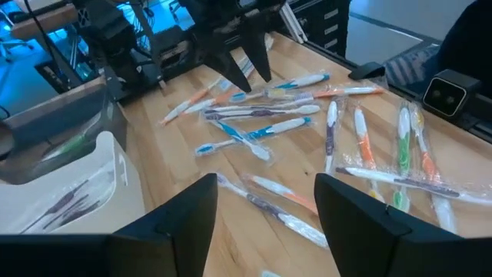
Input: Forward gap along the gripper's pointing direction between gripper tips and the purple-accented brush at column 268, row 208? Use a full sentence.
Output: For the fingertips to be even with the purple-accented brush at column 268, row 208, the arm must advance 15.8 centimetres.
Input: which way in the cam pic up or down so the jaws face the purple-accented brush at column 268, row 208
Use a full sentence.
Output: Pointing the TCP at the purple-accented brush at column 268, row 208 means moving it in the image down.
